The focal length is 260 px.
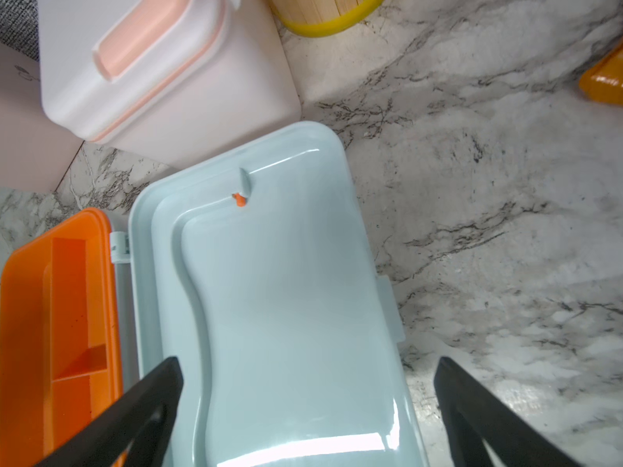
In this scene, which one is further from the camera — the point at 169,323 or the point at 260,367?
the point at 169,323

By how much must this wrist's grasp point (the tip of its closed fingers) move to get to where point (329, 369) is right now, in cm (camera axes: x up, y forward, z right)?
(-2.4, 5.5, 1.1)

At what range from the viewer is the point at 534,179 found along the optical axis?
0.197 m

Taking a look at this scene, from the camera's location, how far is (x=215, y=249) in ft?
0.584

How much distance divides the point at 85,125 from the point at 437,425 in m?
0.333

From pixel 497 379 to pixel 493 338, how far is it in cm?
2.7

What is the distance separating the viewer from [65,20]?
0.189 m

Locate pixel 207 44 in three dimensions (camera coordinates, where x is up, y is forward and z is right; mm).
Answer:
(104, 151, -62)

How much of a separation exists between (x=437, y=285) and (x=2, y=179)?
2.077ft

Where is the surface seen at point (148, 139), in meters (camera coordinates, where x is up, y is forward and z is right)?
(0.072, 0.210, -0.133)

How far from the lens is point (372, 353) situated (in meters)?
0.148

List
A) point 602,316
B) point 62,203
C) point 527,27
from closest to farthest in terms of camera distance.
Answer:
point 602,316
point 527,27
point 62,203

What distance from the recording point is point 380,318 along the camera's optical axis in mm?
149

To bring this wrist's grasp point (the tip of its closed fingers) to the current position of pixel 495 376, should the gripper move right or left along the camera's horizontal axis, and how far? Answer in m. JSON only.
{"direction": "right", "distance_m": 0.135}

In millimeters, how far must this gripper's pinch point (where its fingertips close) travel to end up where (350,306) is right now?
61

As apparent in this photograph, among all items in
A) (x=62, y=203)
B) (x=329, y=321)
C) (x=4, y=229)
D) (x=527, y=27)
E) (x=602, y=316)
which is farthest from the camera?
(x=4, y=229)

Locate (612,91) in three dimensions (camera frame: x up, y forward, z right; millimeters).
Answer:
(89, 176, 204)

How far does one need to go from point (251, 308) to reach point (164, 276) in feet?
0.236

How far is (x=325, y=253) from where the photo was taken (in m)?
0.158

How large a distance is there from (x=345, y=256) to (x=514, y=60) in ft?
0.694

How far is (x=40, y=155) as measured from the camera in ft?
1.362

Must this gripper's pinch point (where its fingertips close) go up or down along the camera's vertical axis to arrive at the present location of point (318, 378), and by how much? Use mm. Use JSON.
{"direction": "down", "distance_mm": 29}

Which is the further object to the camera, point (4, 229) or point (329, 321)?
point (4, 229)

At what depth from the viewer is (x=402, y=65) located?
24.4 centimetres

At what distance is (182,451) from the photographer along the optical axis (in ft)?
0.524

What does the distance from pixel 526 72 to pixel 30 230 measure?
0.794 m

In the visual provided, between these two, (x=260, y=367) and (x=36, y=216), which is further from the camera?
(x=36, y=216)
